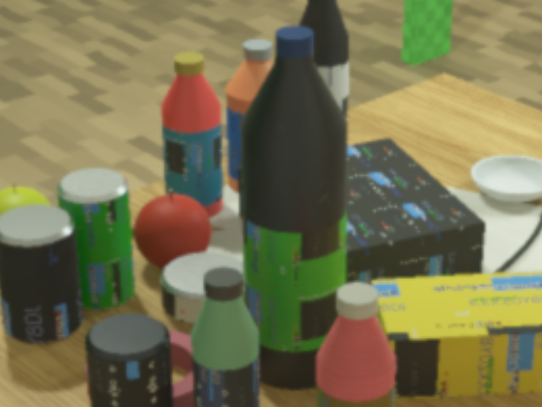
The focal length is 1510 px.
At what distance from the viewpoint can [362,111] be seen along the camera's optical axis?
1827 mm

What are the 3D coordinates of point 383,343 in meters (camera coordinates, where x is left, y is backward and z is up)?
(-0.082, -1.100, -0.102)

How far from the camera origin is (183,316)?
139.6 centimetres

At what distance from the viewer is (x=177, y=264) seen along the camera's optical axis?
1432 mm

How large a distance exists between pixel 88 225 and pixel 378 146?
365mm

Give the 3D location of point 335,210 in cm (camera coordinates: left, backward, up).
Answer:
(-5.3, -124.2, -0.6)

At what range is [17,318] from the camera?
53.55 inches

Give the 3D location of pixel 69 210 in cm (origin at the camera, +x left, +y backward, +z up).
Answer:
(18.3, -137.7, -0.7)

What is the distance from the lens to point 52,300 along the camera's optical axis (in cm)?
135.1

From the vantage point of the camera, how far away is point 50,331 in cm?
136.4

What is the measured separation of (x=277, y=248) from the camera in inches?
48.97

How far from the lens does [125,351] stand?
3.739 feet

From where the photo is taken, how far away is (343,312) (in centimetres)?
108.6
